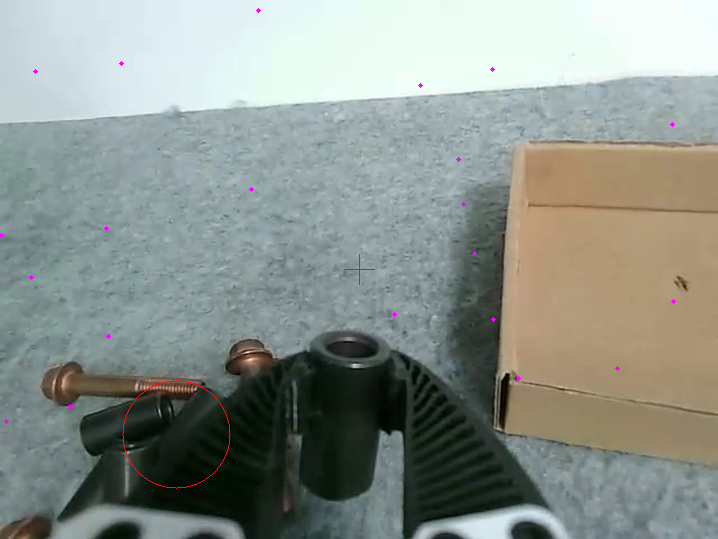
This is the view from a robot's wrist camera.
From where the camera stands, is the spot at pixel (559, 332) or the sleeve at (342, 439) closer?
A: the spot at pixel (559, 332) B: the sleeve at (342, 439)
B
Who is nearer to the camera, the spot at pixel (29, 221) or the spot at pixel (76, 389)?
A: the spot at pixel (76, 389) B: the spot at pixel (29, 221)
A
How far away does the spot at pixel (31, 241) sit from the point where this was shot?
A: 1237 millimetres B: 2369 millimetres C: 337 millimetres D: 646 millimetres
C
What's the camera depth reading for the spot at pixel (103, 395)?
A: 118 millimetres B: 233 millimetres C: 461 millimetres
B
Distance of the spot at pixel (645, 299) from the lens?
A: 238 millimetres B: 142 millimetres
A
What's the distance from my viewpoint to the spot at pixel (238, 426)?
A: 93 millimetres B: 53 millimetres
A
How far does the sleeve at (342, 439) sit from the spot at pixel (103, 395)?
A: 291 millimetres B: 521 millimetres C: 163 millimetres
C
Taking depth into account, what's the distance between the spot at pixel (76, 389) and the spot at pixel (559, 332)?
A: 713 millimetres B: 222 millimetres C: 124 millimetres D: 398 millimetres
B
